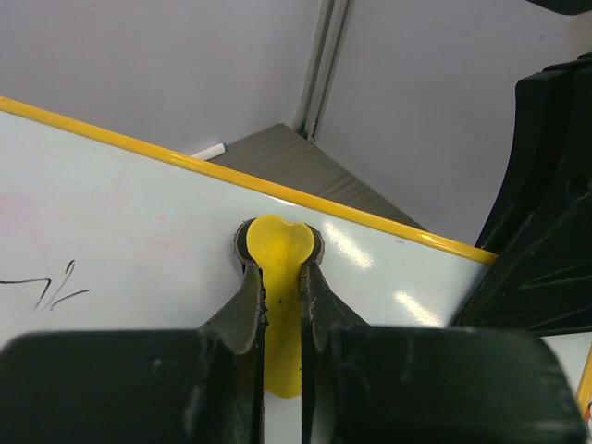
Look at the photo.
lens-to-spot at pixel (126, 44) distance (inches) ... 12.5
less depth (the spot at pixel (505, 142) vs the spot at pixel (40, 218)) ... spot at pixel (40, 218)
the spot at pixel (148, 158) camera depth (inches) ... 6.7
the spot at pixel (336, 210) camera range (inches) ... 6.1
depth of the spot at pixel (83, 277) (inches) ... 6.3
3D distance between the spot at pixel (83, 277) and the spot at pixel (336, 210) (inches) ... 4.6
